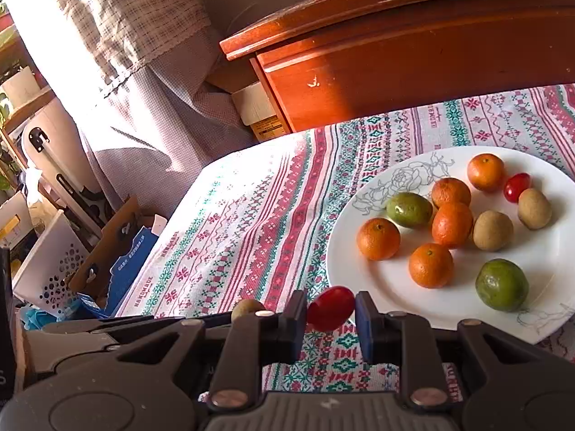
If this image were displayed normally, would the green fruit at pixel (501, 283) show up on the right or left half? -> right
If this photo were mirrored left-to-right, would the red tomato at pixel (332, 308) appear on the left or right of the green fruit at pixel (501, 283)? -> right
Once the picture is rotated 180 degrees, which would have the larger top-origin y pixel value, the red tomato at pixel (332, 308) or the yellowish fruit at pixel (493, 226)? -> the yellowish fruit
